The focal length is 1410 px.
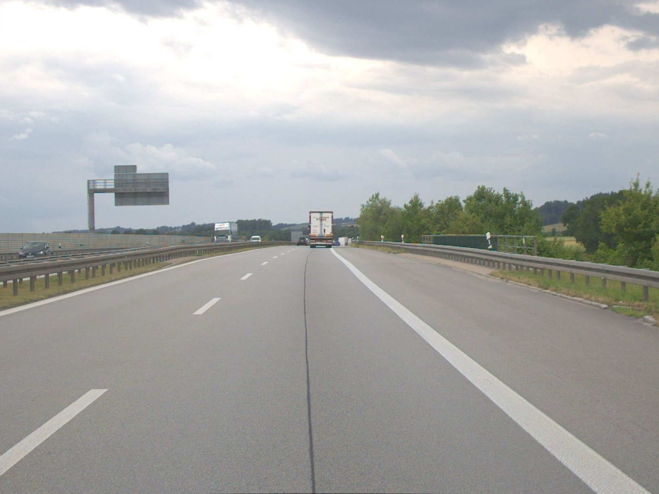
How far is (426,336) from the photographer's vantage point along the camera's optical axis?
19870mm

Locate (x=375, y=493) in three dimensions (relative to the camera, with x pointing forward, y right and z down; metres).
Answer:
(8.12, 0.26, 1.41)

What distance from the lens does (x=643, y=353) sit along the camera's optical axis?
56.9 ft

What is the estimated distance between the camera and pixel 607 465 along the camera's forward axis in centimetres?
918

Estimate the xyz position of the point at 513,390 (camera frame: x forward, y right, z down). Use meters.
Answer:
(13.46, 1.75, 1.36)

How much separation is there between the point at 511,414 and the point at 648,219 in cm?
3332

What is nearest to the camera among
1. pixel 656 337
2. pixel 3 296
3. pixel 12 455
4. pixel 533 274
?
pixel 12 455

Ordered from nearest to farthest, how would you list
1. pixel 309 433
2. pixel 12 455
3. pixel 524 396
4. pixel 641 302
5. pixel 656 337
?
pixel 12 455
pixel 309 433
pixel 524 396
pixel 656 337
pixel 641 302

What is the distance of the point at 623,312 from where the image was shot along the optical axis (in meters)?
25.3

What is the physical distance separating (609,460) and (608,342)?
32.0 ft

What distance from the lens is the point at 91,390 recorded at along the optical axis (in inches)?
527

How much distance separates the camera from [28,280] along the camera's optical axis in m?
32.5

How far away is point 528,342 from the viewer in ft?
62.4

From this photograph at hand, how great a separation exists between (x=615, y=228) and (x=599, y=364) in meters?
29.1

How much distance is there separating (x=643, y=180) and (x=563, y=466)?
3674 cm

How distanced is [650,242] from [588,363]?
93.0ft

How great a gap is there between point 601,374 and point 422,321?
26.6 feet

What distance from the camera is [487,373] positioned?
14960 mm

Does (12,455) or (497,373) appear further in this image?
(497,373)

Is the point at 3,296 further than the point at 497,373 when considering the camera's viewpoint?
Yes

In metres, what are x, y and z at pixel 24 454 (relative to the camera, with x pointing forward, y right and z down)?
(9.57, -2.07, 1.40)

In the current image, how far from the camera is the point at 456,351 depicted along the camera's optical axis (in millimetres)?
17726
